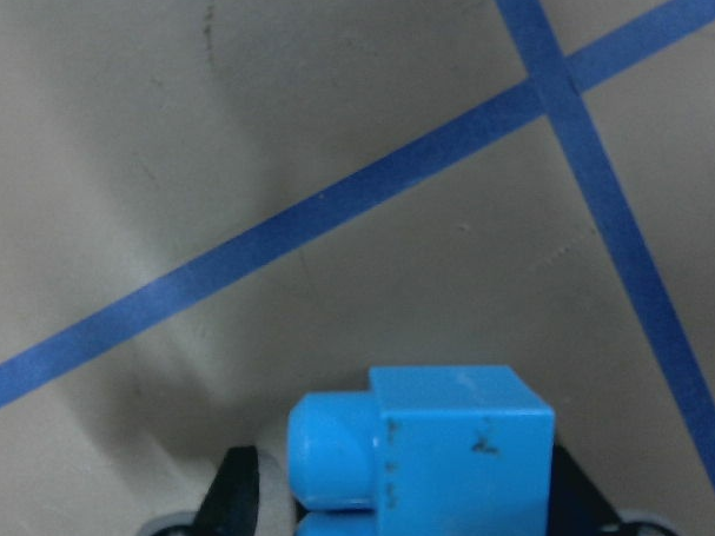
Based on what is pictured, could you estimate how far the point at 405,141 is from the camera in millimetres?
138

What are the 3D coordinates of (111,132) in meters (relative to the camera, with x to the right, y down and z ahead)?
(-0.060, -0.033, 0.134)

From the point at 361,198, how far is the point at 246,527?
87mm

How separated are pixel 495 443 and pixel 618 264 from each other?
0.209 ft

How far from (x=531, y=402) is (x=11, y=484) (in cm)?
13.6

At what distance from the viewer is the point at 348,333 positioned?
0.144 meters

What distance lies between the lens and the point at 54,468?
145mm

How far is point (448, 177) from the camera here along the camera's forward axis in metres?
0.140

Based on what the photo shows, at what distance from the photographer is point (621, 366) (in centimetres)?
15.0

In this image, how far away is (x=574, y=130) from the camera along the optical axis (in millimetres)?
140

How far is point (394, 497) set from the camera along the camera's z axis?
116mm

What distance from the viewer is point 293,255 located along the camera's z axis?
0.461ft

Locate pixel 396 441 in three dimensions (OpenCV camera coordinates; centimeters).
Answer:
(0.8, 3.6, 11.5)

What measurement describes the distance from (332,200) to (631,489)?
0.386 ft

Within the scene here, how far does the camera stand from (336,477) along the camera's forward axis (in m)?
0.122

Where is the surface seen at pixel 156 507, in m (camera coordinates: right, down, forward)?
(-0.055, 0.065, 0.148)

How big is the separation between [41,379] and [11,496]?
0.112 feet

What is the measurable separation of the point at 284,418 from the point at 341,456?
3.0cm
